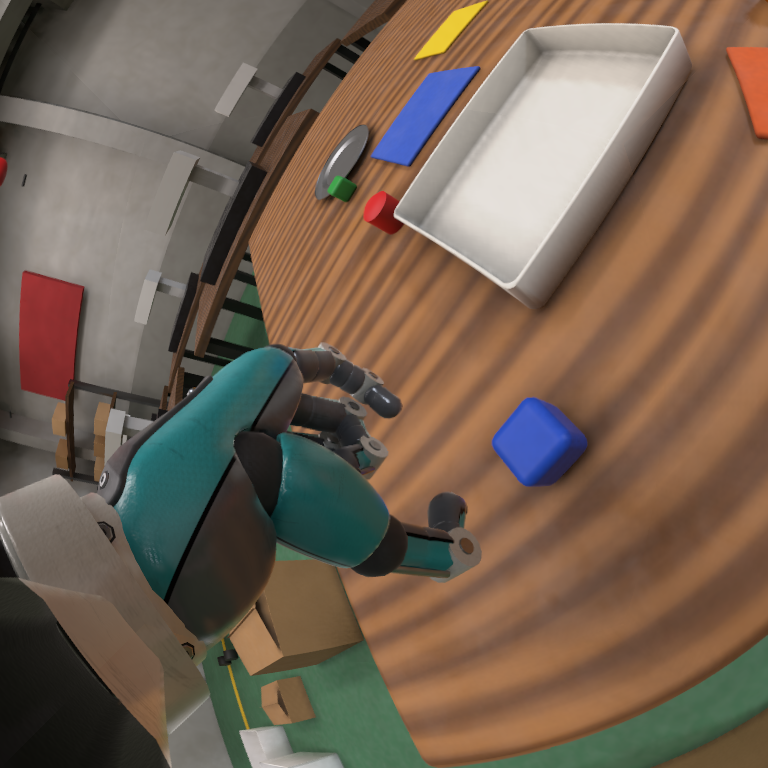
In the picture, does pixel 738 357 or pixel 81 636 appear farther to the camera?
pixel 738 357

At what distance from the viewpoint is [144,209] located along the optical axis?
322.2 centimetres

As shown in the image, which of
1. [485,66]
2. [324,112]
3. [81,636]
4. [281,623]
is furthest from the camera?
[281,623]

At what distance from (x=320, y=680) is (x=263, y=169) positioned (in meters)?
2.678

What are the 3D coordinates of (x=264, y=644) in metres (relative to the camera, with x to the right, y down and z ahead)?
(-0.510, 1.112, 1.170)

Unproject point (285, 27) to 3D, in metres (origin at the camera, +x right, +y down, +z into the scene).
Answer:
(-1.099, -3.978, 2.409)

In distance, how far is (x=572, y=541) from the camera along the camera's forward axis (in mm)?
151

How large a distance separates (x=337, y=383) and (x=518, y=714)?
217 millimetres

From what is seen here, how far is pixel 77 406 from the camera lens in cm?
426.6

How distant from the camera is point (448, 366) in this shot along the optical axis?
24.6 centimetres

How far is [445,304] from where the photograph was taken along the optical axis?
0.857ft

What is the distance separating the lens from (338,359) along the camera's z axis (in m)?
0.115

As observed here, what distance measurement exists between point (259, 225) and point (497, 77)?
2.764 ft

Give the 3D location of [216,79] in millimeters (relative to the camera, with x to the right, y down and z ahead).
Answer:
(-1870, -3400, 2605)

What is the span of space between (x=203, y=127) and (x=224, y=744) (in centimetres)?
782.3

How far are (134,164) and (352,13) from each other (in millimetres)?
3087

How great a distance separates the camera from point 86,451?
14.221 feet

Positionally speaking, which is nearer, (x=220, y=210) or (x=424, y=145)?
(x=424, y=145)

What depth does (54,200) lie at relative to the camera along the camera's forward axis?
252.5 centimetres

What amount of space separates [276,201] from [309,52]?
384.9 cm

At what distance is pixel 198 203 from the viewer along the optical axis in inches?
135.58

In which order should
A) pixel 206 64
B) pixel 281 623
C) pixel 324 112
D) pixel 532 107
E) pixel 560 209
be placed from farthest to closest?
pixel 206 64, pixel 281 623, pixel 324 112, pixel 532 107, pixel 560 209

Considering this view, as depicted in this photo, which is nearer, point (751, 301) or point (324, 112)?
point (751, 301)
